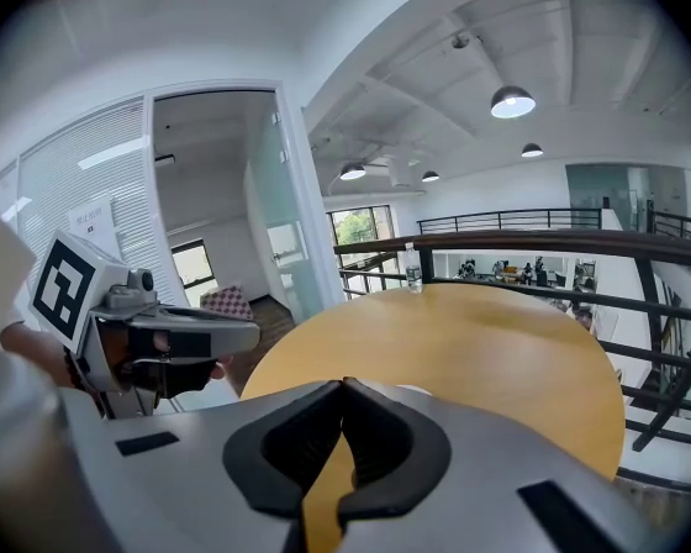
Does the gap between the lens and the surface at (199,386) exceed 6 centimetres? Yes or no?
Yes.
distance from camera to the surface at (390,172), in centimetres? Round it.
About 402 centimetres.
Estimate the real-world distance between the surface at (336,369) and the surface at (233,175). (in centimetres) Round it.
About 426 centimetres.
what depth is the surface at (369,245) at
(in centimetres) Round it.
About 124 centimetres.
